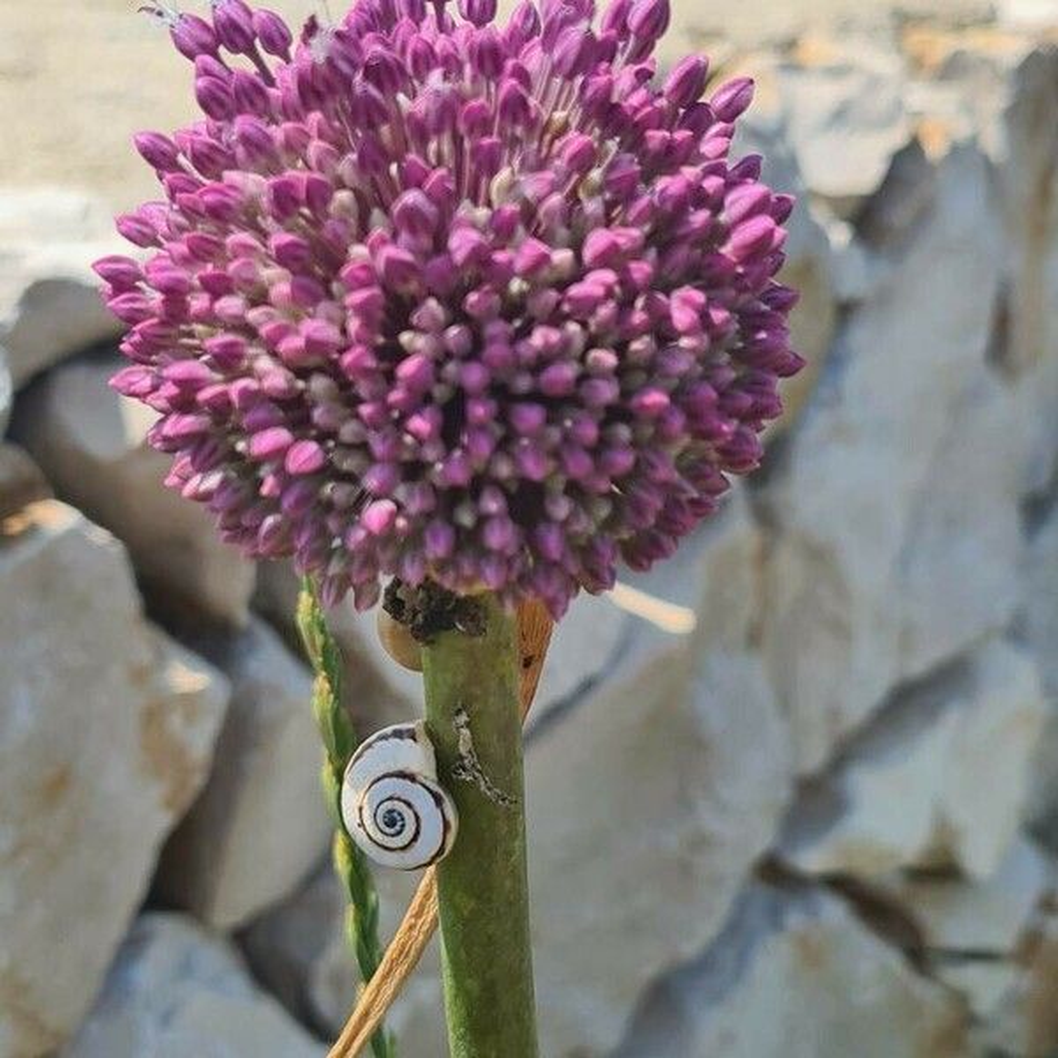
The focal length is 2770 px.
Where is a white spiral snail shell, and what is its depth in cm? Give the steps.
Pixel: (399, 799)
Edge pixels: (385, 729), (413, 870)
Span in the image = √((413 - 385)² + (870 - 729)²) = 144 px
Physical span ≈ 1.5 cm
Depth = focal length × physical span / span in the image = 2770 × 1.5 / 144 = 28.9 cm
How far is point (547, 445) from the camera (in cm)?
27.7
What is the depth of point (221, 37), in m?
0.298
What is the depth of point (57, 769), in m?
0.421
